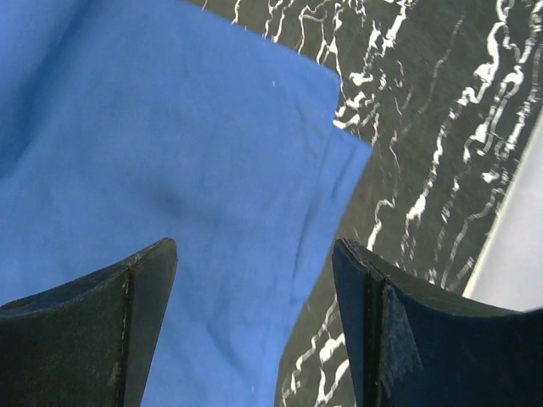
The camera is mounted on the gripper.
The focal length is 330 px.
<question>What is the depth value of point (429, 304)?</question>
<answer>roughly 7.2 centimeters</answer>
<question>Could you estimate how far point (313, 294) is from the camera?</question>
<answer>roughly 29.6 centimeters</answer>
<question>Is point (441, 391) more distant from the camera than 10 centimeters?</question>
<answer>no</answer>
